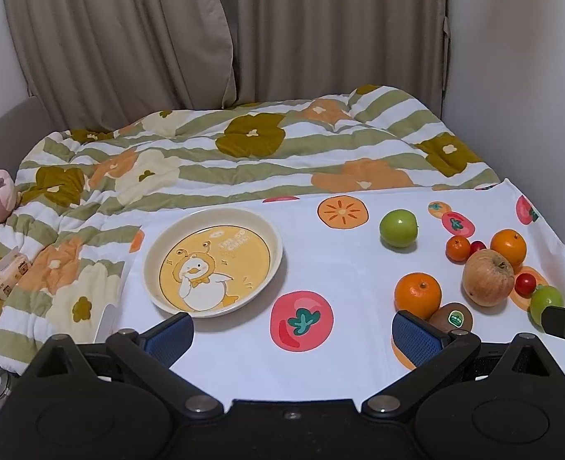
please estimate depth for the plate at x=214, y=262
Use a full sentence.
=> The plate at x=214, y=262 is at a depth of 428 millimeters.
please estimate depth for the spot at pixel x=74, y=89
Use a full sentence.
=> The spot at pixel x=74, y=89 is at a depth of 1223 millimeters.
please estimate depth for the spot at pixel x=509, y=356
Use a full sentence.
=> The spot at pixel x=509, y=356 is at a depth of 69 millimeters.
